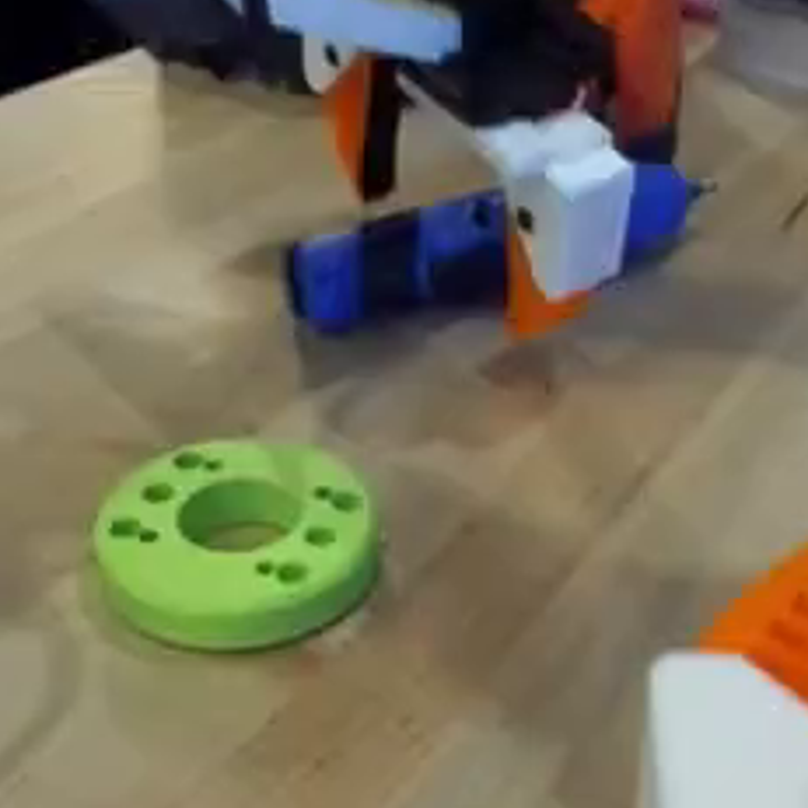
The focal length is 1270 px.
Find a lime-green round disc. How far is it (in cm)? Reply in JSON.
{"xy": [239, 536], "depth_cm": 42.9}
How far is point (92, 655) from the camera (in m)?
0.38
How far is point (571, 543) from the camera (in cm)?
44.7
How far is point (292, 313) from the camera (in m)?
0.55
